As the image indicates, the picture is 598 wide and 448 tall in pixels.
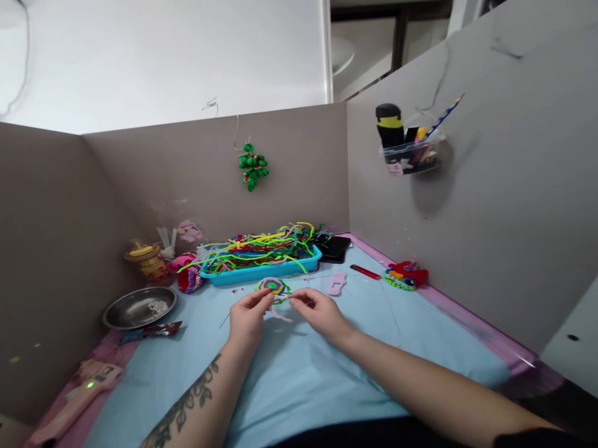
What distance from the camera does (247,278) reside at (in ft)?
1.82

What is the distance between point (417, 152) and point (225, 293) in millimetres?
610

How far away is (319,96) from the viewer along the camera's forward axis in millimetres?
1836

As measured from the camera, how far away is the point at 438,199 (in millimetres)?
425

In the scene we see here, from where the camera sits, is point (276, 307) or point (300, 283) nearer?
point (276, 307)

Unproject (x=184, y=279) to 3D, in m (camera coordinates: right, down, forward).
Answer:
(-0.357, 0.229, 0.570)

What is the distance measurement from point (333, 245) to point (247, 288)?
0.37 metres

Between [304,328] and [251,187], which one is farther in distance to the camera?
[251,187]

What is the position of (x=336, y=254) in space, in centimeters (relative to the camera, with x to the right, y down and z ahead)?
(12.4, 14.1, 68.4)

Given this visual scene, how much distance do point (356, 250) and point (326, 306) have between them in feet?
1.31

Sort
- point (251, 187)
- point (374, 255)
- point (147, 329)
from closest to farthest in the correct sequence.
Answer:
1. point (147, 329)
2. point (251, 187)
3. point (374, 255)

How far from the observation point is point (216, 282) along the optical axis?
0.56 metres

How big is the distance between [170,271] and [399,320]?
63.1cm

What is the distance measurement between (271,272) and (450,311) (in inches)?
16.15

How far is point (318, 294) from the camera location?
1.218 feet

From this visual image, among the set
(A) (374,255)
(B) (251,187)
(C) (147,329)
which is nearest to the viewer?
(C) (147,329)

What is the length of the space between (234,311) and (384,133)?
1.639 ft

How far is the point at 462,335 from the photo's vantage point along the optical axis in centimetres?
39.2

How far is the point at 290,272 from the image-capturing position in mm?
577

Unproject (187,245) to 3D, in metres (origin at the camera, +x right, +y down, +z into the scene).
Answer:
(-0.418, 0.109, 0.690)

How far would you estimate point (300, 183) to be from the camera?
0.81m

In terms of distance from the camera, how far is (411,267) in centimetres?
53.2
